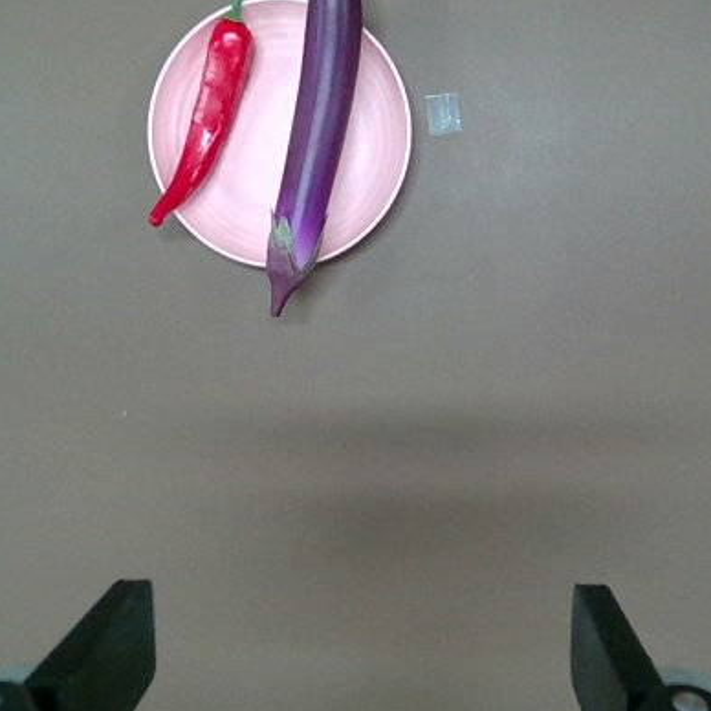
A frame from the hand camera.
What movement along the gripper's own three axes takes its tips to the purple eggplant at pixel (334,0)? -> Move 42 millimetres to the left, 254 millimetres up and 335 millimetres forward.
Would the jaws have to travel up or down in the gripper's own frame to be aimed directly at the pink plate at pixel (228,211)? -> To aim directly at the pink plate at pixel (228,211), the end effector must shift, in its own frame, up.
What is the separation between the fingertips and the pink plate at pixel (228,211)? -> About 436 millimetres from the pink plate at pixel (228,211).
